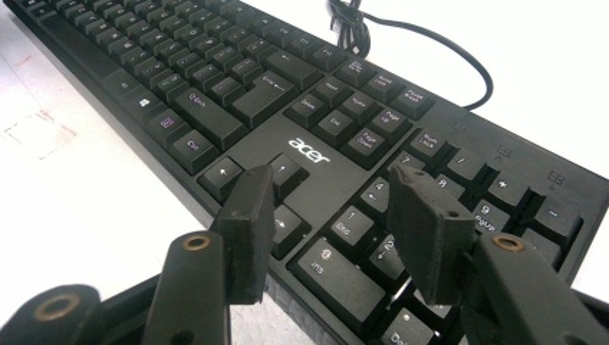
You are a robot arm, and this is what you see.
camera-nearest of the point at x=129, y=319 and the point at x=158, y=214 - the point at x=129, y=319
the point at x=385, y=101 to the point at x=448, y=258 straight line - 0.113 m
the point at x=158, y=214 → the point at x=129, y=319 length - 0.099 m
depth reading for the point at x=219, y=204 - 0.135 m
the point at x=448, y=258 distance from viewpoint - 0.070 m
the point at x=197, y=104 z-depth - 0.171 m
